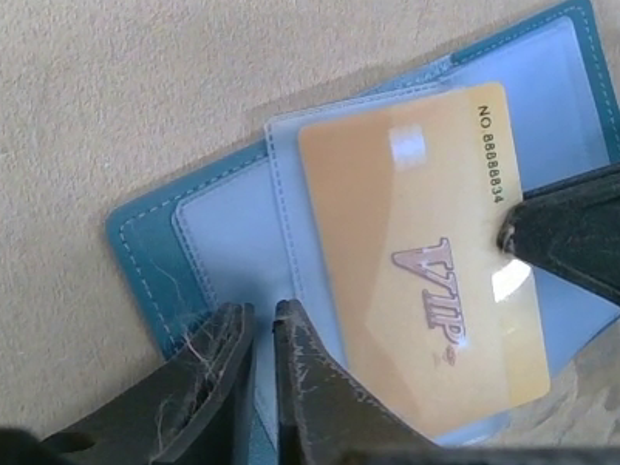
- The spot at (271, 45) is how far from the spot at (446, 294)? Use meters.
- 0.074 meters.
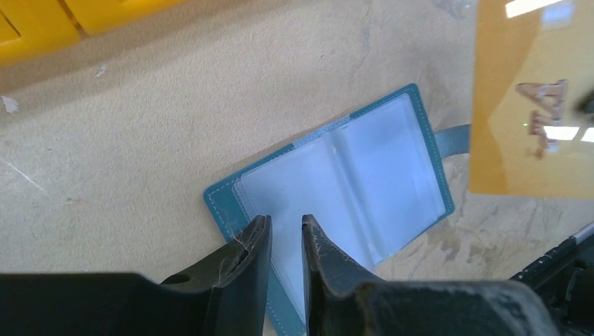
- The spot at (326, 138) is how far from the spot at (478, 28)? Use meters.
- 0.093 meters.
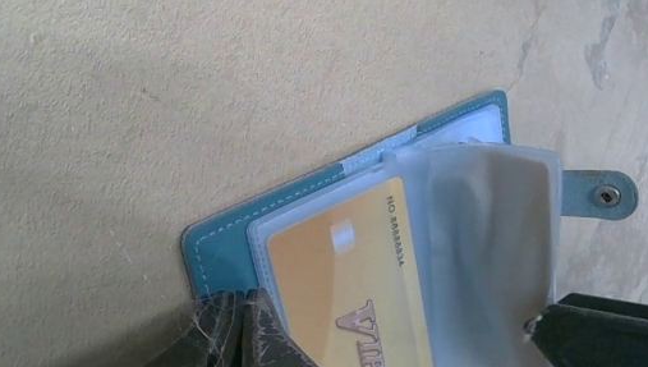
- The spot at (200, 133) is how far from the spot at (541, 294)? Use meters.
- 0.118 meters.
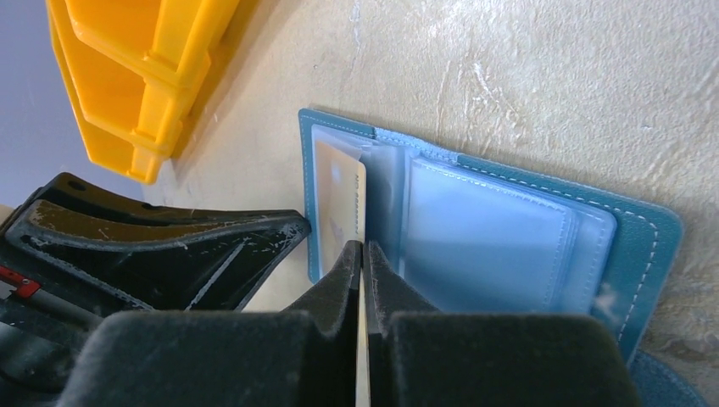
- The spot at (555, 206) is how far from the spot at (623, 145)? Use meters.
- 0.021 meters.
